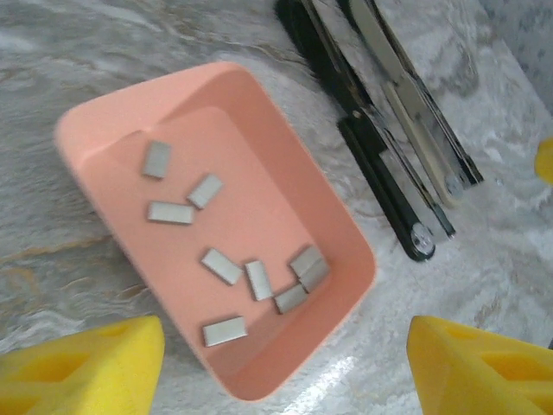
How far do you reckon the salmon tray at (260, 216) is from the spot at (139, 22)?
0.174 meters

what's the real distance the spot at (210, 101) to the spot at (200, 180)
0.061 meters

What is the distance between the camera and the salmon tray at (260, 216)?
0.249 meters

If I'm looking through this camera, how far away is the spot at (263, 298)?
0.227 meters

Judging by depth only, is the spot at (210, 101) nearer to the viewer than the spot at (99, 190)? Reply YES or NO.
NO

